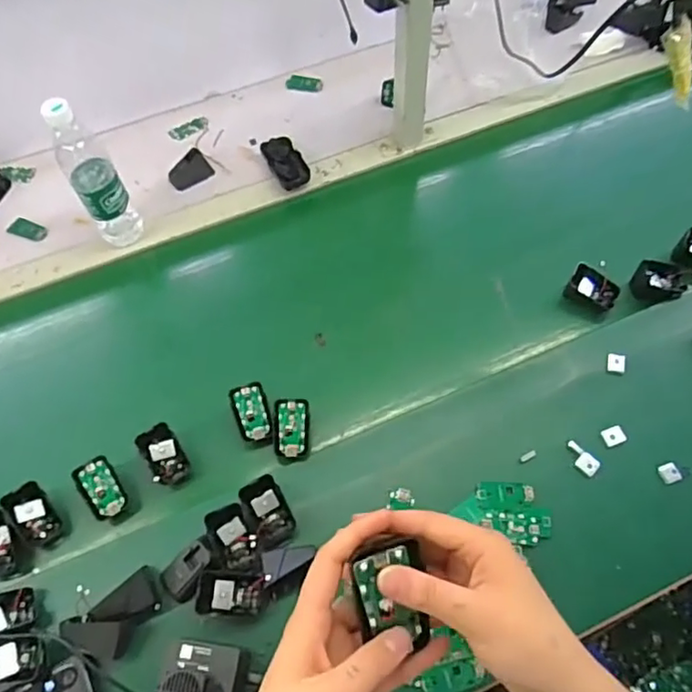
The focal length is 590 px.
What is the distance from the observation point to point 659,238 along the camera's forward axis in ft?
2.921

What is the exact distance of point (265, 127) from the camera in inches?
40.11

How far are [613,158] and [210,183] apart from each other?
70.0cm

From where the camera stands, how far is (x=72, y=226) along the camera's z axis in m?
0.935

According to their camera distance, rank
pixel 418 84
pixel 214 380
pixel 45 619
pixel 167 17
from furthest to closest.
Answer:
pixel 167 17 → pixel 418 84 → pixel 214 380 → pixel 45 619

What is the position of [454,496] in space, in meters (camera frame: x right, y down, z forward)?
(0.131, 0.181, 0.711)

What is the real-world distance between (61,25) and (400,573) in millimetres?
1018

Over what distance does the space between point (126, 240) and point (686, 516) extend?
2.713 ft

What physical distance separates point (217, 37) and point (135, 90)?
174mm

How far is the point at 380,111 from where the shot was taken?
1.030 m

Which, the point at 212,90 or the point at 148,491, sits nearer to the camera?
the point at 148,491

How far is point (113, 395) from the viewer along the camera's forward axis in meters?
0.793

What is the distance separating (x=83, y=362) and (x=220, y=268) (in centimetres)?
23.1

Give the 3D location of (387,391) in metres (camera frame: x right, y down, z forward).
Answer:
(0.056, 0.061, 0.798)

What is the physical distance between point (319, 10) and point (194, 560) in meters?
0.915

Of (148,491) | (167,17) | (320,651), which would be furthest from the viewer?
(167,17)

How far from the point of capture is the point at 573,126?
3.679 ft

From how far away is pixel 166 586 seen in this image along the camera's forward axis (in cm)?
64.4

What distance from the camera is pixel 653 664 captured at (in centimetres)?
77.8

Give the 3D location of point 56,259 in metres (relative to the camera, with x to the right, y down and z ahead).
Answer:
(-0.434, -0.129, 0.888)

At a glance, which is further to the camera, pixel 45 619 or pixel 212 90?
pixel 212 90

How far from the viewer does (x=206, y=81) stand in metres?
1.089
